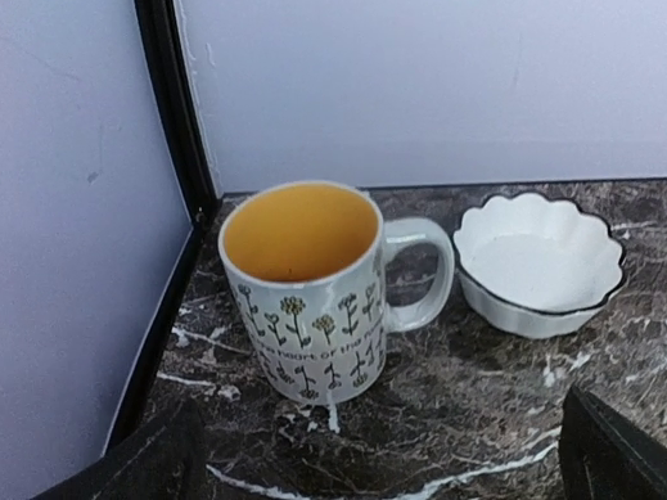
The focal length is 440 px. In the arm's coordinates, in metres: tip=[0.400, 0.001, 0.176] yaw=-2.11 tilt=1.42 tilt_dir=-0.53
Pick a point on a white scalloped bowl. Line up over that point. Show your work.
White scalloped bowl: at (540, 261)
Going straight down, the gripper lands: below the picture
Gap right in the picture ≈ 0.133 m
Gap up in the picture ≈ 0.218 m
Picture right, in the arm's axes = (cos(yaw), sin(yaw)) = (cos(-2.11), sin(-2.11)) = (-0.513, -0.858)
Picture up, in the arm's axes = (-sin(yaw), cos(yaw)) = (0.858, -0.513)
Move = gap right × picture right + gap up × picture up = 0.133 × (-0.513, -0.858) + 0.218 × (0.858, -0.513) = (0.119, -0.226) m
Target = tip + move = (0.400, 0.001) + (0.119, -0.226) = (0.519, -0.225) m
Distance to move = √(0.119² + (-0.226)²) = 0.255 m
Lined up already (within 0.02 m)? 0.255 ≥ 0.02, so no
